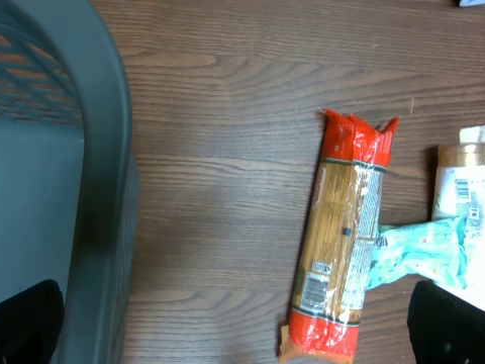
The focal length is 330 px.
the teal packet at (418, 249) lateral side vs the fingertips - Right.
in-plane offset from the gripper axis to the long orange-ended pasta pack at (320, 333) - Right by 10.4 centimetres, then down by 24.8 centimetres.
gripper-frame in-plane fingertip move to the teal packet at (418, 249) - Right by 22.4 centimetres, then down by 16.9 centimetres.
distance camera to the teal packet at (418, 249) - 38.8 centimetres.
